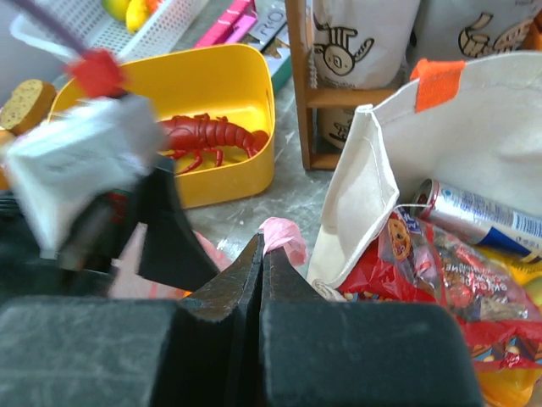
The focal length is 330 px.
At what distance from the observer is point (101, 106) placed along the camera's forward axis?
12.6 cm

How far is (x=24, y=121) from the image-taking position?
0.596 metres

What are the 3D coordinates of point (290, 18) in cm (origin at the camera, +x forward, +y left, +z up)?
(27.2, -1.1, 15.1)

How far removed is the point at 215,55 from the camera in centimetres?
48.5

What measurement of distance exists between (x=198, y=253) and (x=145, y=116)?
0.413 feet

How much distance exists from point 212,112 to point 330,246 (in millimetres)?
307

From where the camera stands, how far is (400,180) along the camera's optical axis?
0.360m

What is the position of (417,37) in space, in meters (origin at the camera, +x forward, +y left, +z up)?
(0.326, -0.139, 0.162)

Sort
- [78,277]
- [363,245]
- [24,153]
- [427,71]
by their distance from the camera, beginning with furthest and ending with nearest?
[427,71]
[363,245]
[78,277]
[24,153]

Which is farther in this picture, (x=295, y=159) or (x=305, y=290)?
(x=295, y=159)

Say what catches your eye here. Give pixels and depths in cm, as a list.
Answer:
- red lobster (207, 136): 47.9 cm
- cream canvas tote (474, 127): 31.0 cm
- silver-red can (474, 216): 33.9 cm

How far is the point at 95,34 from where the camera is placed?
703 millimetres

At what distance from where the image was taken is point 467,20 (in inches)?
11.21

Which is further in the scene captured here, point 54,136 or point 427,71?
point 427,71

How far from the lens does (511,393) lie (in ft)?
0.938

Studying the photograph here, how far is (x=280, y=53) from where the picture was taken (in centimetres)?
56.4

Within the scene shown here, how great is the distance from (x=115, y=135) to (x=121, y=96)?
2.3 centimetres

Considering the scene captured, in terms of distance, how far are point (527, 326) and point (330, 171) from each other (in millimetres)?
308
